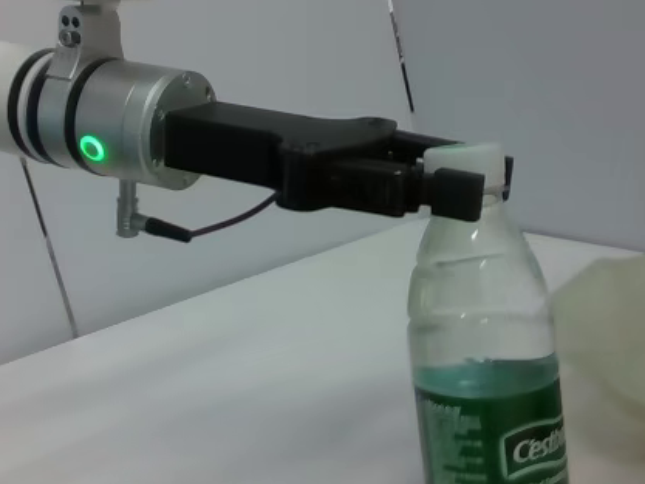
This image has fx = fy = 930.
1. Roughly how far is the spot at (x=79, y=143) from the bottle located at (x=492, y=404) in the actual scene?
A. 0.218 metres
B. 0.146 metres
C. 0.098 metres
D. 0.324 metres
A
2. How far does the spot at (x=586, y=220) sit from the spot at (x=136, y=126)?
A. 0.870 metres
B. 0.177 metres
C. 0.512 metres
D. 0.301 metres
C
3. Camera distance of the spot at (x=294, y=399)?
A. 0.444 metres
B. 0.626 metres
B
4. What depth does the camera see the bottle located at (x=492, y=404) at?
A. 0.235 metres
B. 0.352 metres
B
5. Depth reading at the spot at (x=136, y=126)?
A. 0.239 metres
B. 0.409 metres
C. 0.140 metres
B
